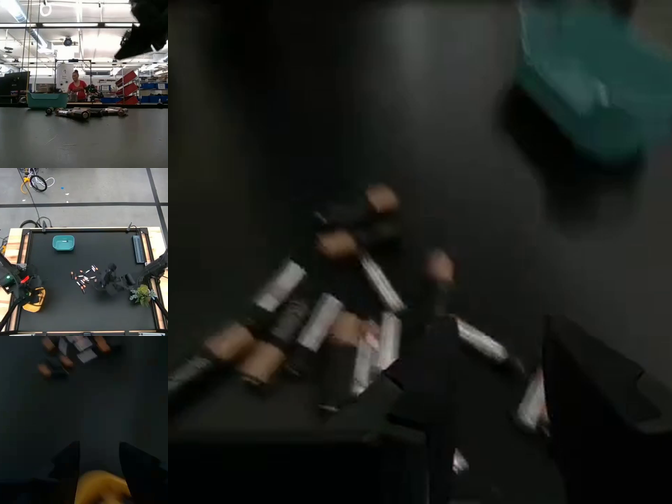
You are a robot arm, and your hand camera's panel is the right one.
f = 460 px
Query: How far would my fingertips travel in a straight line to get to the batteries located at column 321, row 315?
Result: 5.6 inches.
